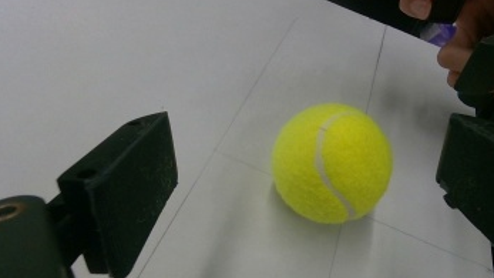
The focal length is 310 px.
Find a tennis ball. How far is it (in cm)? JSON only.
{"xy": [332, 156], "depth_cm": 14.4}
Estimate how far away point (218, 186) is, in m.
0.187
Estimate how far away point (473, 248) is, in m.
0.211
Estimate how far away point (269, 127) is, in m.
0.224
